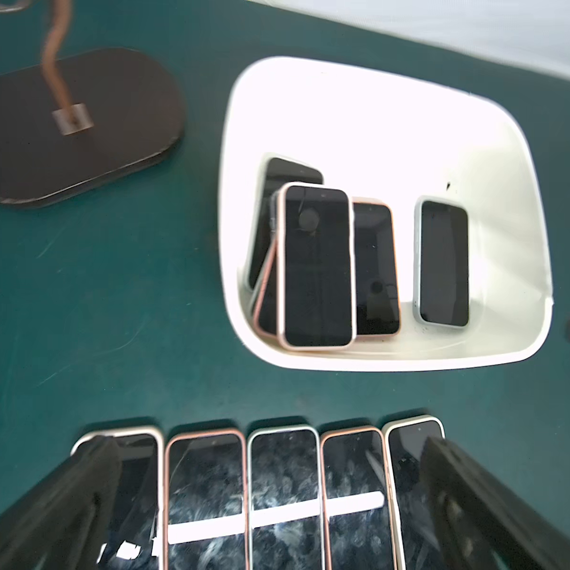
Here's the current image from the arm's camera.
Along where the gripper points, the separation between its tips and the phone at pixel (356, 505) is 5.1 inches.
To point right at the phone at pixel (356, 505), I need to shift 3.4 inches to the right and 10.0 inches down.
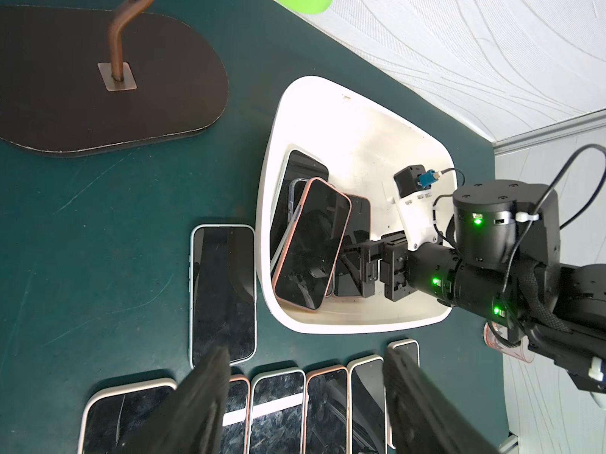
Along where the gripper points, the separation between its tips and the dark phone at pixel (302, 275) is 7.1 inches.
